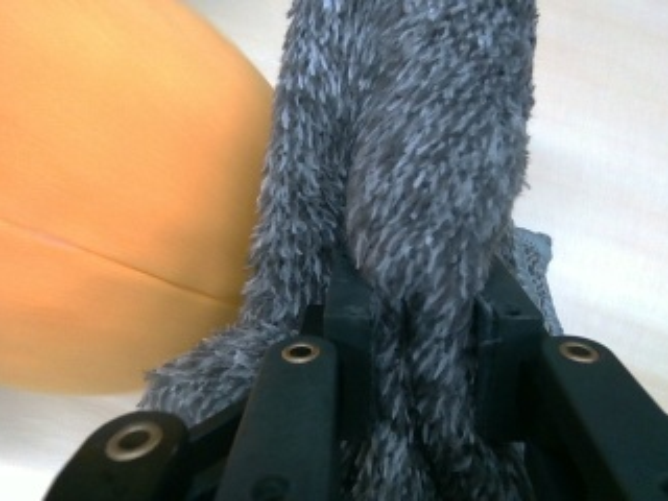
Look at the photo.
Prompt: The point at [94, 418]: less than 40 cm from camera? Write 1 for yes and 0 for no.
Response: 1

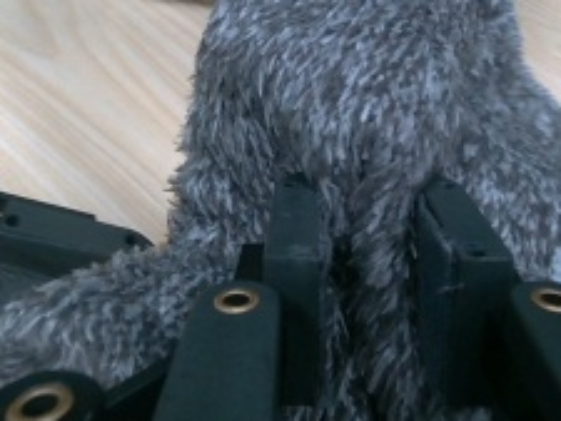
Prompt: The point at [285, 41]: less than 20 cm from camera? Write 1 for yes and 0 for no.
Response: 1

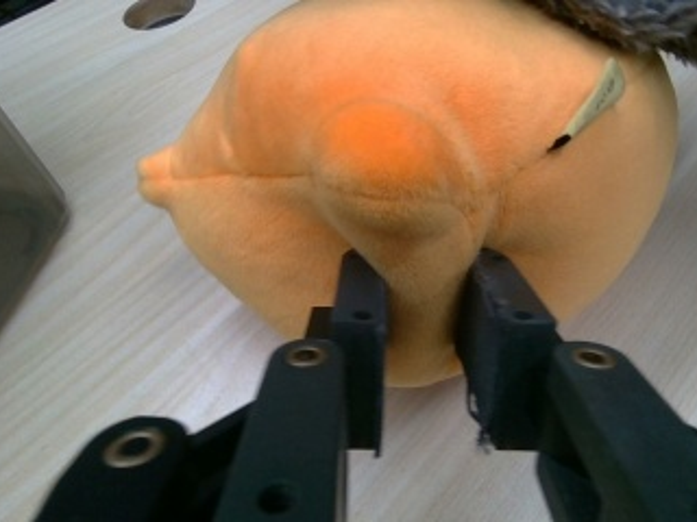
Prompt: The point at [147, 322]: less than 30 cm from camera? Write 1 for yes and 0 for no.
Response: 1

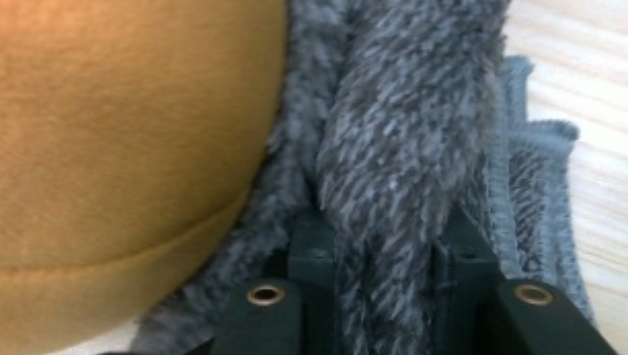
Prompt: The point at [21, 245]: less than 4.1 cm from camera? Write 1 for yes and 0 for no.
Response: 0

